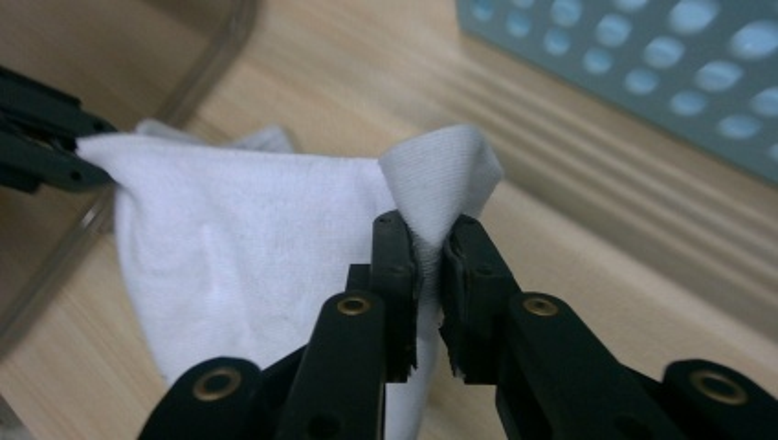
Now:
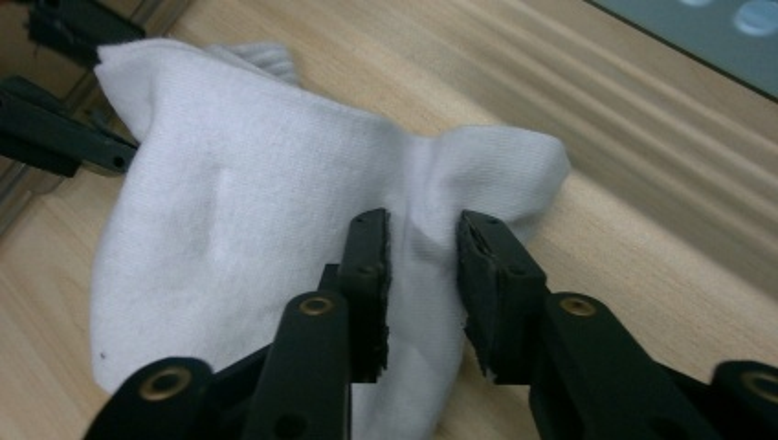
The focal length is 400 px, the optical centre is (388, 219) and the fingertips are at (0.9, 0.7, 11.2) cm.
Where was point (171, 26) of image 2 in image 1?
[191, 114]
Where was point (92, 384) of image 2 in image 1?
[152, 384]
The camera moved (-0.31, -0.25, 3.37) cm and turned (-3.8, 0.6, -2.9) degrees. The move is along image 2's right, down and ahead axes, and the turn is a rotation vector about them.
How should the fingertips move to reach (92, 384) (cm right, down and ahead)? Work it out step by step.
In image 1: (152, 384)
Lens distortion: small
Without the rotation = (152, 384) rotated by (3.8, -0.6, 2.9) degrees = (145, 343)
Parallax in x = 145 - 92 = 53 px
Pixels from centre = 145 - 388 = -243 px
Depth = (focal length * move right - pixels from centre * move ahead) / parallax = (400 * (-0.31) - (-243) * 3.37) / 53 = (-124 - (-818.91)) / 53 = 694.91 / 53 = 13.1 cm
Right of the camera = (x - centre x) * depth / focal length = (92 - 388) * 13.1 / 400 = -9.7 cm
Down from the camera = (y - centre y) * depth / focal length = (384 - 219) * 13.1 / 400 = 5.4 cm
From the fingertips = (right, down, depth) - fingertips = (-9.7, 5.4, 13.1) - (0.9, 0.7, 11.2) = (-10.6, 4.7, 1.9) cm
Would closing now pinch that exact spot? no
